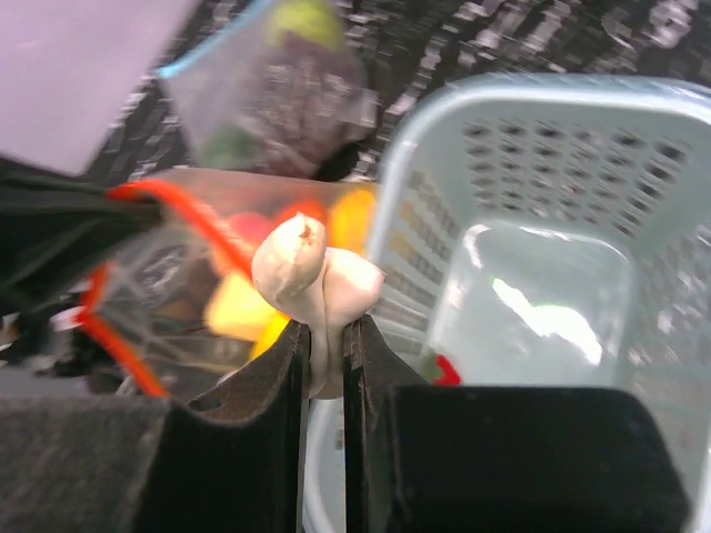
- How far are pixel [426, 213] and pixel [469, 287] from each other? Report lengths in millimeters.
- 107 millimeters.
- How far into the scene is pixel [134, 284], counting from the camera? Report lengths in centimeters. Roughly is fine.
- 51 centimeters.
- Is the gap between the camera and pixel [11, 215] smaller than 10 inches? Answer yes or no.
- Yes.
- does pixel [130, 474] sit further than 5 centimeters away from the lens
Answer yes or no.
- No.
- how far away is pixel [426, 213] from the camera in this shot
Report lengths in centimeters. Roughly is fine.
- 33 centimeters.
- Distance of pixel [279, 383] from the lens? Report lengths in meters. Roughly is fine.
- 0.08 meters.
